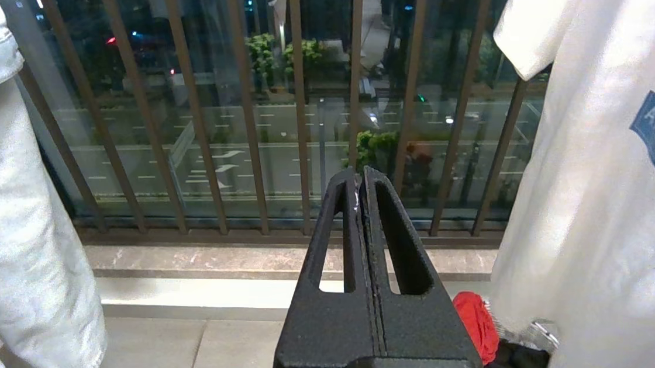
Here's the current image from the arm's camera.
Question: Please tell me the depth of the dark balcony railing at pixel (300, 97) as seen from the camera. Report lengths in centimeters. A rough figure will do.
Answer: About 97 cm.

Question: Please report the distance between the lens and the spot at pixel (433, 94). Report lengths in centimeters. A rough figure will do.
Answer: 95 cm.

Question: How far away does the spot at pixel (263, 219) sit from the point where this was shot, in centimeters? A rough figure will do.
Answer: That's 122 cm.

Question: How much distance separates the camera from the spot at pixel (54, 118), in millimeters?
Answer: The spot at pixel (54, 118) sits about 1045 mm away.

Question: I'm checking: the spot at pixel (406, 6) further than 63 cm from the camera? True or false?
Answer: true

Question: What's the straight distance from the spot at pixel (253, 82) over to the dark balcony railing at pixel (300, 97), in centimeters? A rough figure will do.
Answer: I'd say 12 cm.

